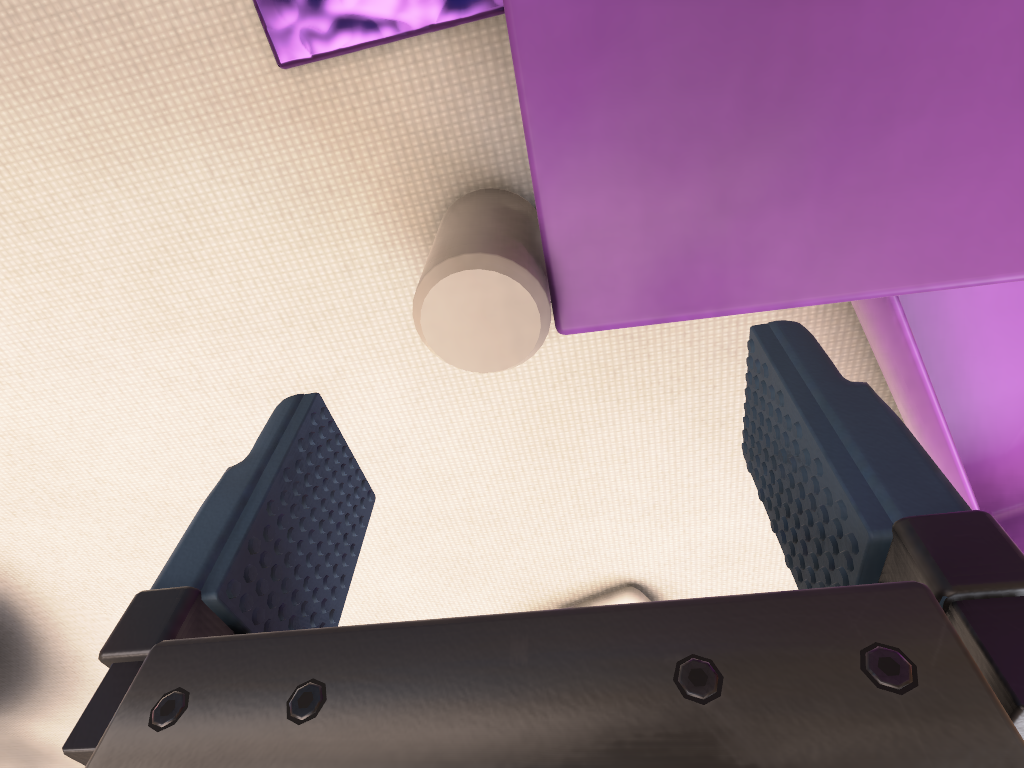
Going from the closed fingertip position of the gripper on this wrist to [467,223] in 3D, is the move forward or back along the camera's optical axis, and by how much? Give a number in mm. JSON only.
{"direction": "forward", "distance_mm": 90}

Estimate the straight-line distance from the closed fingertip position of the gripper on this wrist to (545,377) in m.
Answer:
0.191

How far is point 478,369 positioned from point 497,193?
0.084 meters

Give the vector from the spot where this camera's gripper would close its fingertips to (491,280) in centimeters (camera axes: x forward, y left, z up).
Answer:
(6.6, 1.3, 4.6)

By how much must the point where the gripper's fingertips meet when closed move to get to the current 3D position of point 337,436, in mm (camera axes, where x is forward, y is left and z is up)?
(1, 48, -3)

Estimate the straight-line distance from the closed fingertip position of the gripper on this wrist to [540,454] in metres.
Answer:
0.232

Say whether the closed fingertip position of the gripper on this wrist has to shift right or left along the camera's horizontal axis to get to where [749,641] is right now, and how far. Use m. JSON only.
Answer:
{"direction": "right", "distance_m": 0.019}

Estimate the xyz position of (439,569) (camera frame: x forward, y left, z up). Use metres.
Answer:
(0.444, 0.059, -0.150)

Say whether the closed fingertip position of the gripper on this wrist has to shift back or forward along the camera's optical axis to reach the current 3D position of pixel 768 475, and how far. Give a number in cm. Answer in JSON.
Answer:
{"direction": "back", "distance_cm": 1.9}

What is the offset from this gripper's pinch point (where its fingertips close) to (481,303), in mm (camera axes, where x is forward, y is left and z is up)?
(72, 17, 39)

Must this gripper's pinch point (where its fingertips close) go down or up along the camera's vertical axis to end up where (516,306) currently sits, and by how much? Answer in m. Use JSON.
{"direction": "up", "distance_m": 0.038}

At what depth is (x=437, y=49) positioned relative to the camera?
0.221 m

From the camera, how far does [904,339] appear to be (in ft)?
0.713

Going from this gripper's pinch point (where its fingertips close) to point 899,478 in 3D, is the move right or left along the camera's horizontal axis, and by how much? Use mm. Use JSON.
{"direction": "right", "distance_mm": 48}

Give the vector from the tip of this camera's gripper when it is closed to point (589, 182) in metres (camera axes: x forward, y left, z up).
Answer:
(0.067, -0.022, 0.082)

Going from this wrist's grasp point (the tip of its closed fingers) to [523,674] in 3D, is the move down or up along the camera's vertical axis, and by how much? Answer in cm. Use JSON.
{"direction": "down", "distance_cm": 2.2}

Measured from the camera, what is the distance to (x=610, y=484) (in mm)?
375

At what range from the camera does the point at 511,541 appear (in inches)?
16.45

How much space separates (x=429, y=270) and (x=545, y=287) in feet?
0.144

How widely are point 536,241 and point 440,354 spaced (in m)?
0.062
